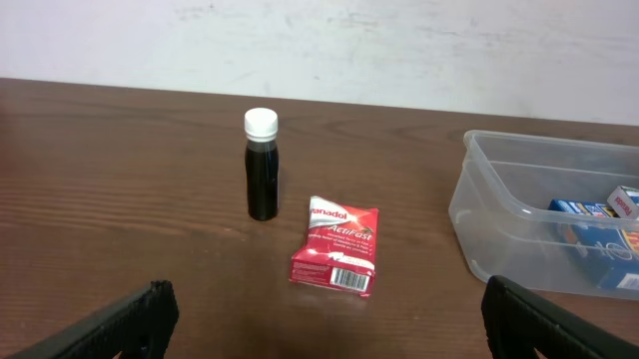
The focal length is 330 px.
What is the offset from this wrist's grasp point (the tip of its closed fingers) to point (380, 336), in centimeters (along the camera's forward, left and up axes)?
(15.8, -4.8, -8.9)

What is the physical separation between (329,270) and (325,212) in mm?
57

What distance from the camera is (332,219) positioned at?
298 millimetres

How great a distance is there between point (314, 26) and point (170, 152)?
28.8cm

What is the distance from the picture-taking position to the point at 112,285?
26.1cm

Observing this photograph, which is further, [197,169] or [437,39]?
[437,39]

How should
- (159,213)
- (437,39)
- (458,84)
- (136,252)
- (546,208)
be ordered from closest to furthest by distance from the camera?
(136,252)
(159,213)
(546,208)
(437,39)
(458,84)

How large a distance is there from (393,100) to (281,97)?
0.660 feet

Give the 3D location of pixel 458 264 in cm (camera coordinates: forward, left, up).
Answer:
(31.9, -13.6, -8.4)

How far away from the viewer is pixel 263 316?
0.255 meters

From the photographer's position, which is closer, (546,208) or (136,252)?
(136,252)

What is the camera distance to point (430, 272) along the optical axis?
30.8 cm

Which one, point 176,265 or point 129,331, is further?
point 176,265

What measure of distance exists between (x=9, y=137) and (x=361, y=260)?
1.517ft

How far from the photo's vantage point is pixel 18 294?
247 mm

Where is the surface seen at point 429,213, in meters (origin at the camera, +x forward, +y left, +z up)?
(0.374, -0.125, -0.039)

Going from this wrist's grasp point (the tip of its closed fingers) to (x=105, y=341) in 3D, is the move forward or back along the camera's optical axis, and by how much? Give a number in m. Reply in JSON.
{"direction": "back", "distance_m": 0.029}

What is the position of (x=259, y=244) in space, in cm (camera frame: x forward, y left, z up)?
(31.2, 6.0, -6.2)

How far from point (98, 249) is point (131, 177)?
4.20 inches

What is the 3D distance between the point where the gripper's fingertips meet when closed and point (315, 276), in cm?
18.7

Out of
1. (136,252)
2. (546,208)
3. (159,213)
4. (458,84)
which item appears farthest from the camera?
(458,84)

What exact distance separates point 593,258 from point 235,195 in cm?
33.7

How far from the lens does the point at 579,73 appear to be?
0.565m

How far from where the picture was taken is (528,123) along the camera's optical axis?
1.973 feet

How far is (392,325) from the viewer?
26.1 centimetres

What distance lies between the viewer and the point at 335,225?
29.3 cm

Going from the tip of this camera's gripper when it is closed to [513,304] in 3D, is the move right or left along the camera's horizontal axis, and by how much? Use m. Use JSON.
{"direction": "right", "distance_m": 0.049}
